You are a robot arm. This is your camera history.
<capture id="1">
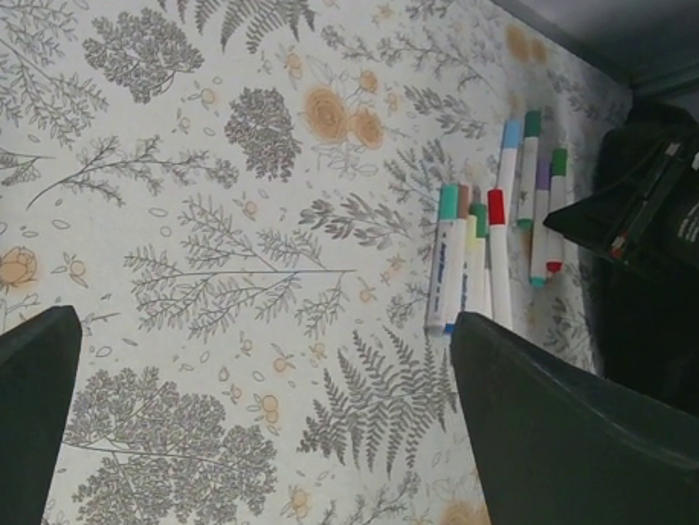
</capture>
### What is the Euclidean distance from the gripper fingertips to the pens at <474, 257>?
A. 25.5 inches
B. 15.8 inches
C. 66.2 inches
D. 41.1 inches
B.

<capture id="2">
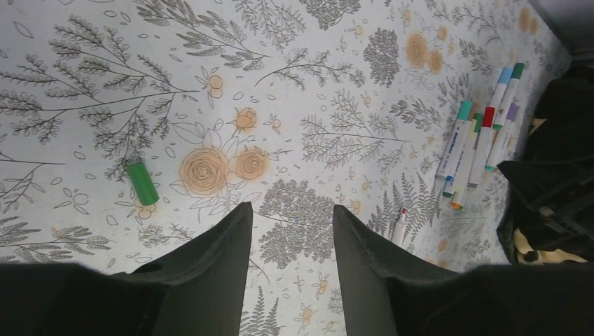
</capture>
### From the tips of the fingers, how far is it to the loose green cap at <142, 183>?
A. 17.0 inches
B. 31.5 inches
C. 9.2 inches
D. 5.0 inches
D.

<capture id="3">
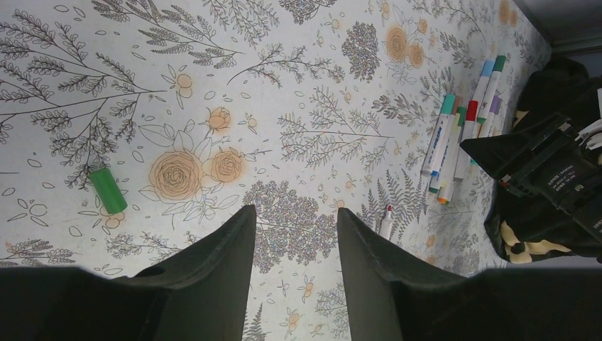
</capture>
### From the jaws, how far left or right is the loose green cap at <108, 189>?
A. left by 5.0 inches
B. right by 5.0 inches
A.

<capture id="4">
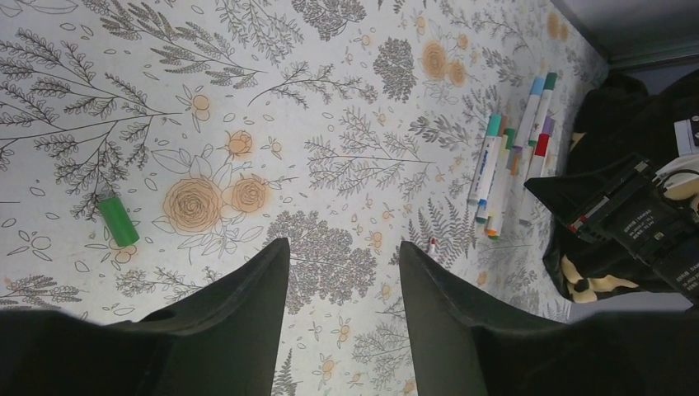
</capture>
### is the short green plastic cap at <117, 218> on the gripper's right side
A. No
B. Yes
A.

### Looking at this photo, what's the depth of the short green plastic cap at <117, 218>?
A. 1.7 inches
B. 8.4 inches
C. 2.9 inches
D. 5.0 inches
B.

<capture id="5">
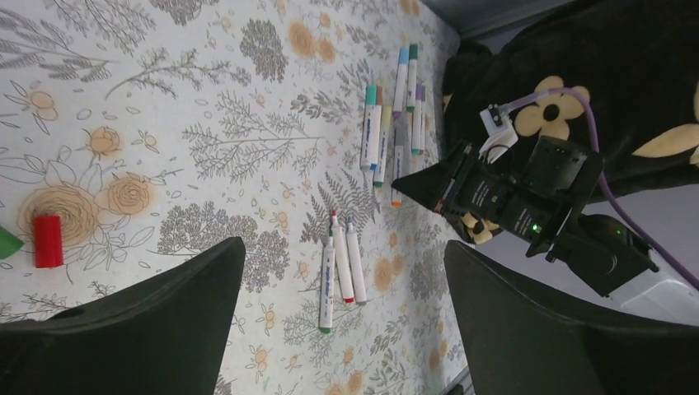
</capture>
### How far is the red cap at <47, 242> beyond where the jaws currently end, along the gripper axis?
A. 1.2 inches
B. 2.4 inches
A.

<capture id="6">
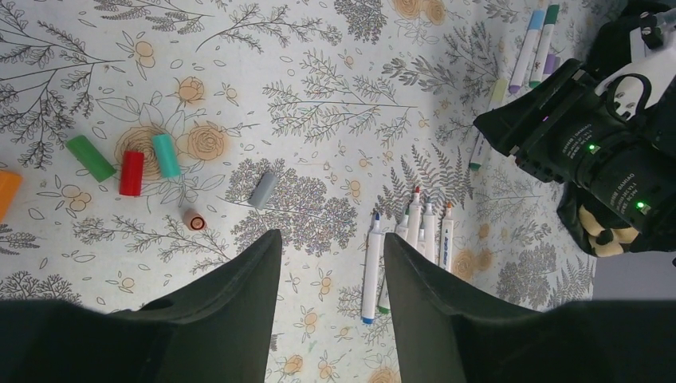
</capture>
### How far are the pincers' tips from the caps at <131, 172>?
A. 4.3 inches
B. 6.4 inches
B.

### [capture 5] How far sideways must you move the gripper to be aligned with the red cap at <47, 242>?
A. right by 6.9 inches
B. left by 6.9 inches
B.

